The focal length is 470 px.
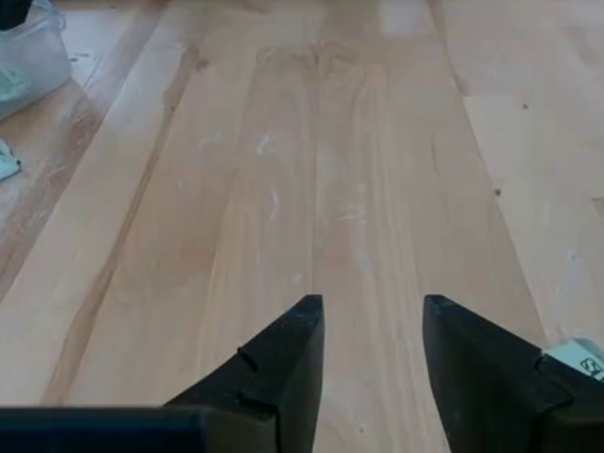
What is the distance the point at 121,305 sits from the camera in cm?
20.9

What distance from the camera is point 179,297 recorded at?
0.685 feet

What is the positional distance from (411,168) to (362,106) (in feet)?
0.221

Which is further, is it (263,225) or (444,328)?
(263,225)

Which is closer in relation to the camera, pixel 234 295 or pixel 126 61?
pixel 234 295

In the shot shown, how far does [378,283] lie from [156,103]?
8.18 inches

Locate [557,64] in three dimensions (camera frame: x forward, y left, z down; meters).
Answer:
(0.318, -0.180, -0.114)

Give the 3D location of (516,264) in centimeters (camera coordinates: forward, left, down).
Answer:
(20.4, -9.7, 1.7)

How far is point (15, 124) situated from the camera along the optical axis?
0.318m

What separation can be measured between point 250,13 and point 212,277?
0.287m

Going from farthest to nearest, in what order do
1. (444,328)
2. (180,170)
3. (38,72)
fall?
(38,72) → (180,170) → (444,328)

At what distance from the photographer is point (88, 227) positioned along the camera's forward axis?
245mm

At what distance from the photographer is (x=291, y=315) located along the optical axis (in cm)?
9.2

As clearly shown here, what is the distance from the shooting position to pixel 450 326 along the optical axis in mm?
84

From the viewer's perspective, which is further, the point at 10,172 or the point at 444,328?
the point at 10,172

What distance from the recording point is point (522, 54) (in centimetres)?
33.1

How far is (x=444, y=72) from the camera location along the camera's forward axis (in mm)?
321

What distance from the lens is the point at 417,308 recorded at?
194 mm

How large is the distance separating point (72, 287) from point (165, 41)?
247mm

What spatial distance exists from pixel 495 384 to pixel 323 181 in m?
0.194

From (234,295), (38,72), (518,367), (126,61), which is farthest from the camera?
(126,61)

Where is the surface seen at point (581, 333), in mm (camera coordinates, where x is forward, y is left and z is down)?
(179, -112, 43)
